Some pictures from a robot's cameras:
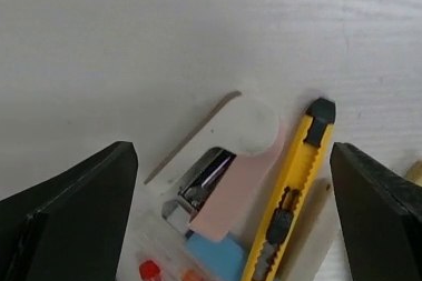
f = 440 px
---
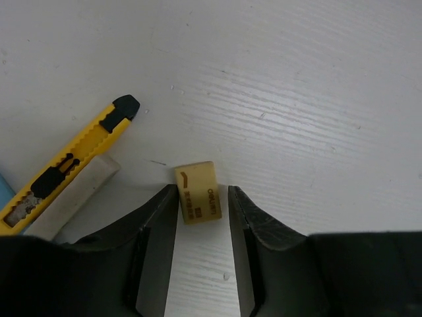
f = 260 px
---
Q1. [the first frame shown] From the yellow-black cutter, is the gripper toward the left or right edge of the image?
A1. left

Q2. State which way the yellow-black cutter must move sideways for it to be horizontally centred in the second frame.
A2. right

